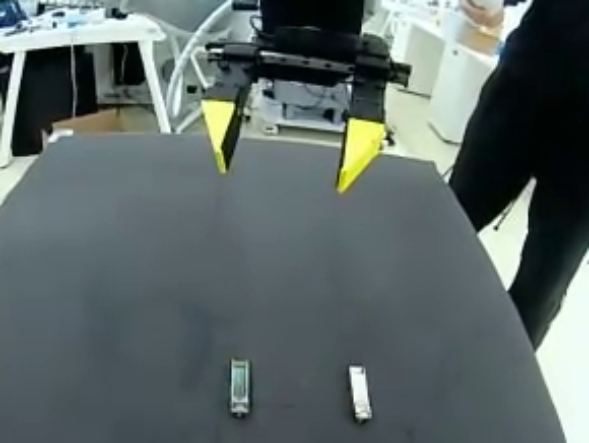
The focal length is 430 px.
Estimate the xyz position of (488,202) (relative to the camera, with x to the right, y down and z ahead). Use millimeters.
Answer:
(515, -70, 1067)

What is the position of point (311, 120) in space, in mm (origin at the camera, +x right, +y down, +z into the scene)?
(111, -615, 2570)

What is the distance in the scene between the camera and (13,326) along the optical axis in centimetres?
34.9

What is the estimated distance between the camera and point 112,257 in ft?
1.464

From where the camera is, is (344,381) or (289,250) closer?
(344,381)

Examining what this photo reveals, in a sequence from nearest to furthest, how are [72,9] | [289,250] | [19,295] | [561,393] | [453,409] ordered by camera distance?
1. [453,409]
2. [19,295]
3. [289,250]
4. [561,393]
5. [72,9]

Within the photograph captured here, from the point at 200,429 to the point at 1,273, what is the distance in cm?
30.1

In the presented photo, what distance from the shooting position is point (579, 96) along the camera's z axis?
2.491ft

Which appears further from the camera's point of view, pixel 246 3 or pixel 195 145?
pixel 195 145

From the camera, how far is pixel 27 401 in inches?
11.36

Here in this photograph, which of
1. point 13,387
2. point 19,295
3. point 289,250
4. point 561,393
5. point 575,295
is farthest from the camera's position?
point 575,295

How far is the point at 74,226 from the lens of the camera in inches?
18.96

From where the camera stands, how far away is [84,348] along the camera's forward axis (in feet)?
1.129

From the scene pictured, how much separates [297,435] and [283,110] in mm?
2403

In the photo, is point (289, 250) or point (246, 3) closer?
point (246, 3)

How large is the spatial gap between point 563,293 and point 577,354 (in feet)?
2.504

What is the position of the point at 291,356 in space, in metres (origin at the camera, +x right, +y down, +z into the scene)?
(-0.002, 0.120, 0.372)

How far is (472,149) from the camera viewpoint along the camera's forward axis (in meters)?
1.050

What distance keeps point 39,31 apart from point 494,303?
2324 mm

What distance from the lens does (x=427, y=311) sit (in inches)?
17.39

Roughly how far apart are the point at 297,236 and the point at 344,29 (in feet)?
0.942

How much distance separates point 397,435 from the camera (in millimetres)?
317

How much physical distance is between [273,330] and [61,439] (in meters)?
0.215
